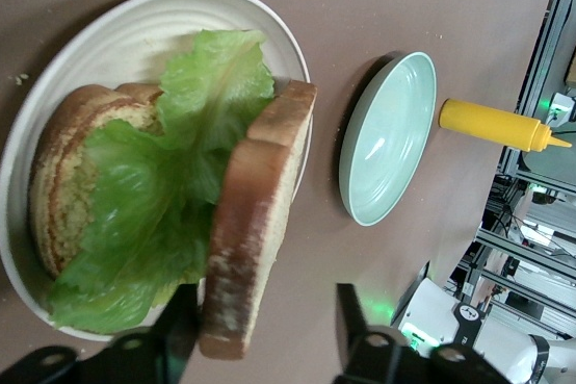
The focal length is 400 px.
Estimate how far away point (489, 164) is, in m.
1.218
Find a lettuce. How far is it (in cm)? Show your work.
Position in the image: (154, 198)
Opposite edges: (95, 332), (213, 31)
Span in pixels = sqrt((213 - 95)**2 + (332 - 31)**2) = 323 px
Real span ~ 16.3 cm
Distance = focal length * real span / span in pixels = 400 * 16.3 / 323 = 20.2 cm
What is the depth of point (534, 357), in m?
0.766
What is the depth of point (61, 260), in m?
0.174
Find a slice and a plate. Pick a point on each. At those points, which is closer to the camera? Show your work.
Slice: pixel (264, 161), depth ~ 13.4 cm
Plate: pixel (389, 125), depth ~ 47.3 cm
Comparison: 13.4 < 47.3
Answer: slice
